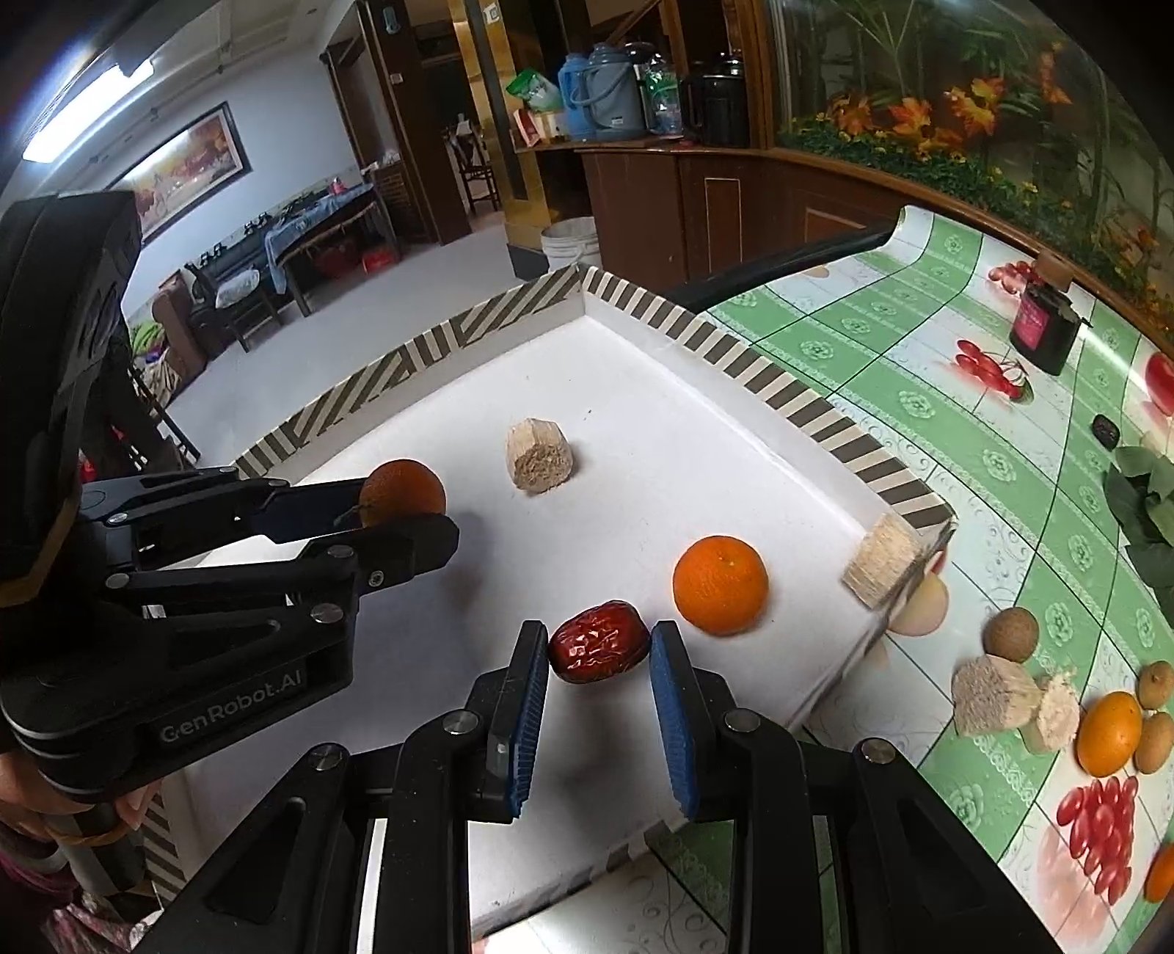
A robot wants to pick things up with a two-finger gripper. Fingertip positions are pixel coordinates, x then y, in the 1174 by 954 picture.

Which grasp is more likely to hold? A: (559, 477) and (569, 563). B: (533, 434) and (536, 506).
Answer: B

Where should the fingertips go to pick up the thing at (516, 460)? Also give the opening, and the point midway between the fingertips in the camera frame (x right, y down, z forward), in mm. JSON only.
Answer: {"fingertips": [[461, 492], [620, 443]], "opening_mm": 68, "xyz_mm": [-20, -22, 181]}

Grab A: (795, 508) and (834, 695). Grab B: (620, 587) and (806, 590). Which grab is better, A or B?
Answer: B

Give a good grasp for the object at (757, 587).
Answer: [[642, 572], [792, 619]]

